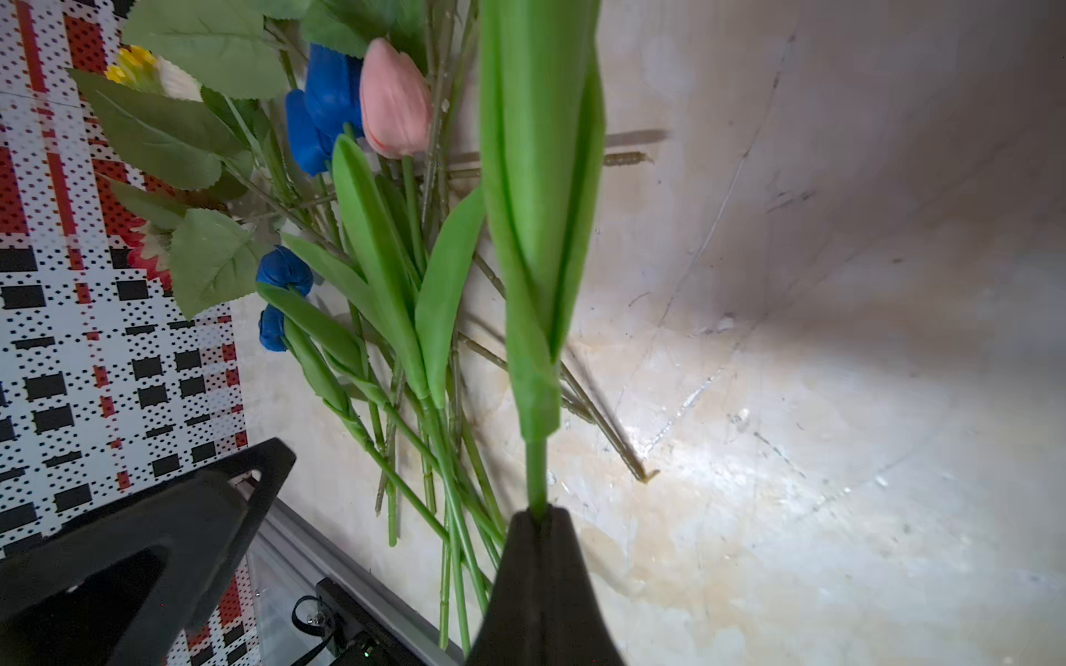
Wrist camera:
1. How far should the jaws open to grab the tulip at <394, 91>?
3.1 cm
